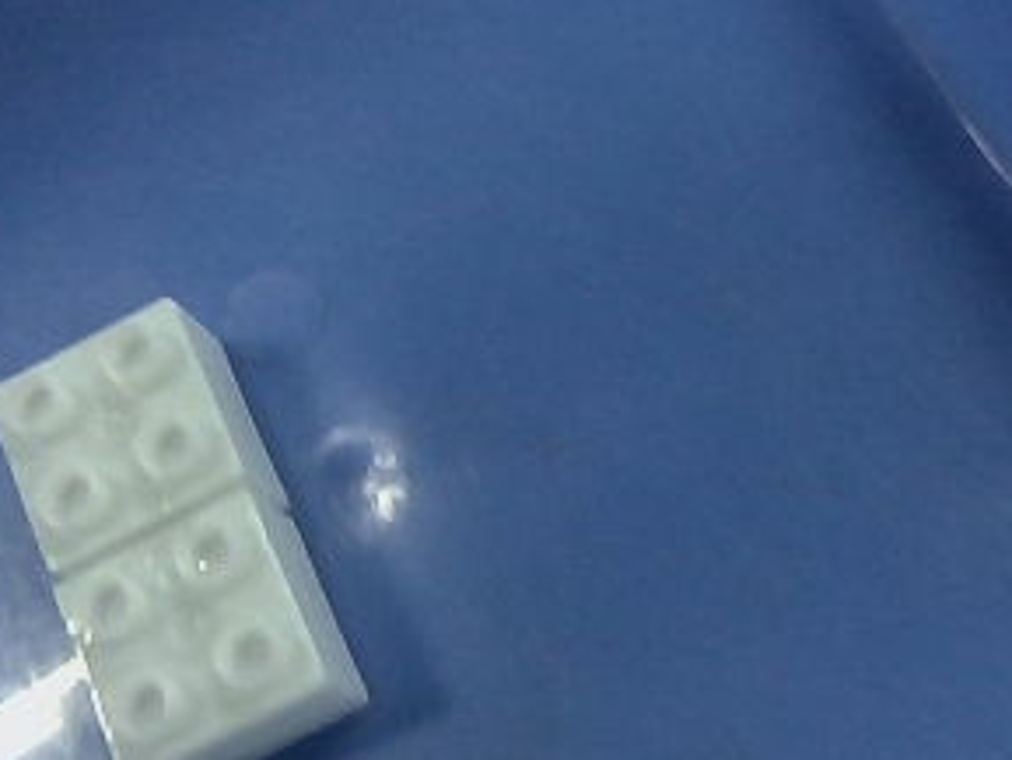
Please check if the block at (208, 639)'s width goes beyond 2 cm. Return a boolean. True
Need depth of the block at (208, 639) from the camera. 22.4 cm.
